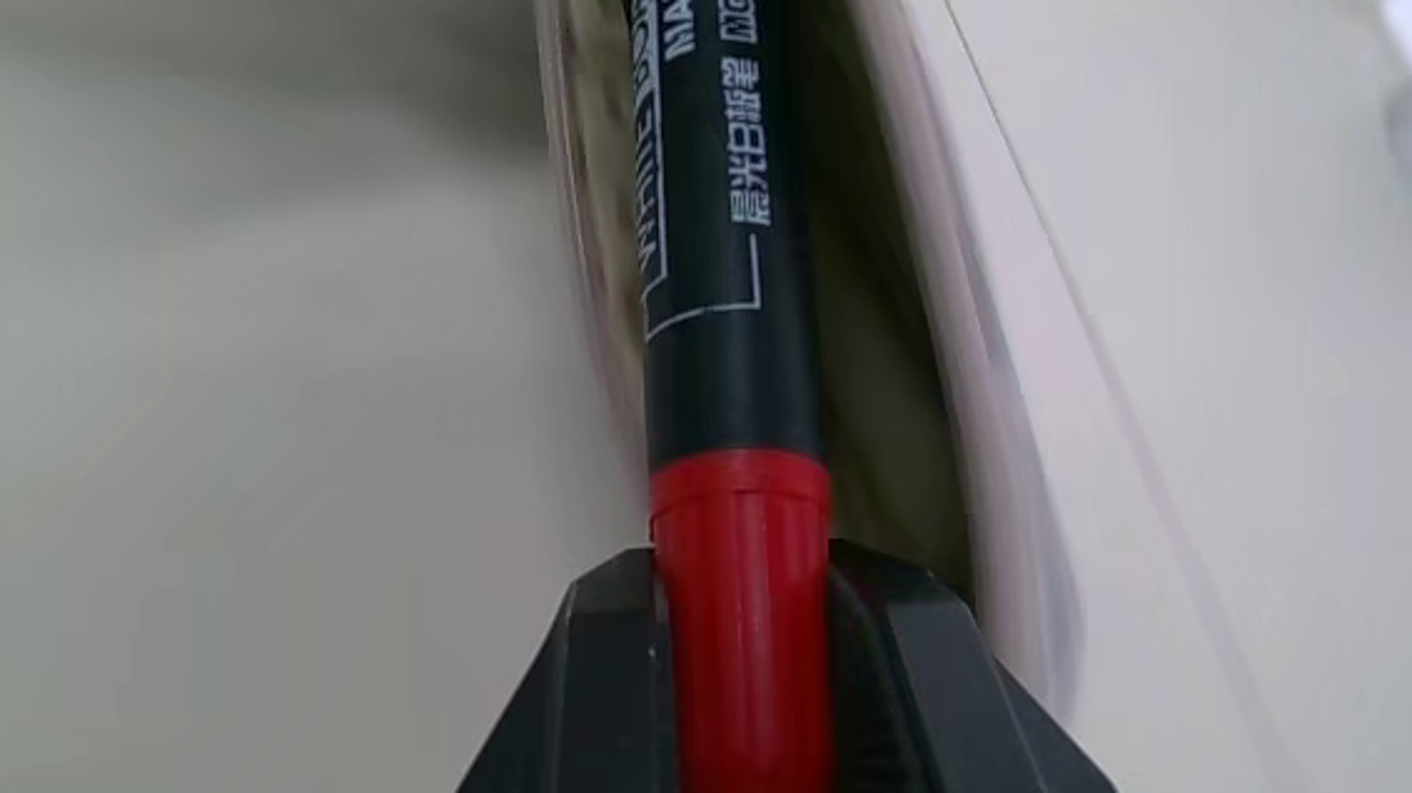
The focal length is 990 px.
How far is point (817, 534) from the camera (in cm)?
9.3
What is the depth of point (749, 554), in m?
0.089
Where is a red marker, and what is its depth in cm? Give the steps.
Pixel: (709, 218)
Opposite edges: (644, 380), (816, 368)
Size in pixels = √((816 − 644)² + (380 − 368)²) = 172 px
Real size ≈ 1.7 cm
Distance = focal length × real size ÷ size in pixels = 990 × 1.7 ÷ 172 = 9.8 cm
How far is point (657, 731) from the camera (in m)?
0.068
